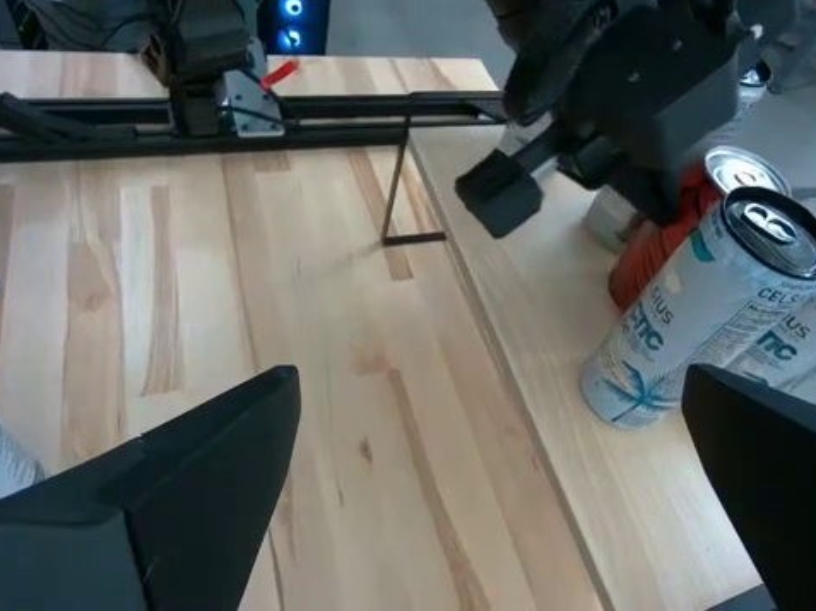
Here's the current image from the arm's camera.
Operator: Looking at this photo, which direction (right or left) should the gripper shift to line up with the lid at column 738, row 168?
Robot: Right
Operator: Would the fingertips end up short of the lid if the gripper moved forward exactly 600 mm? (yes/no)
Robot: No
